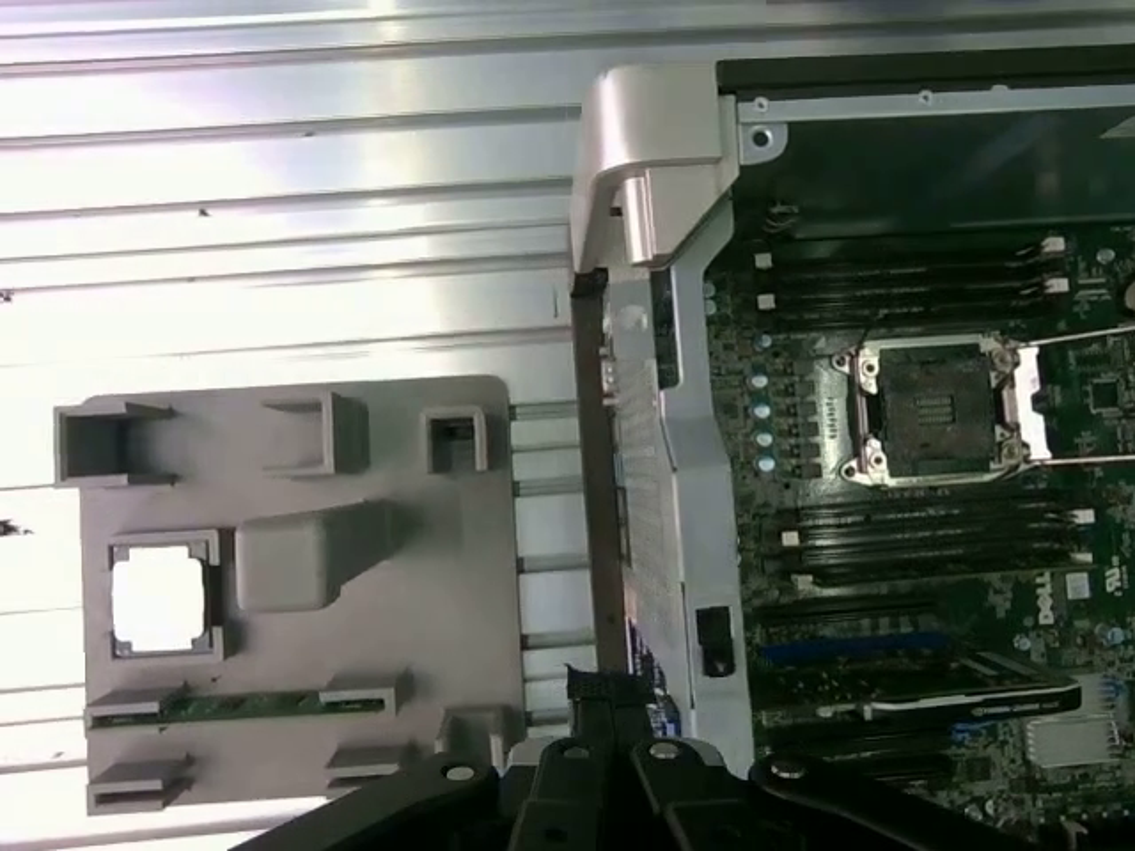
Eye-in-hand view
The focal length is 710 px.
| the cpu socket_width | 9 centimeters. |
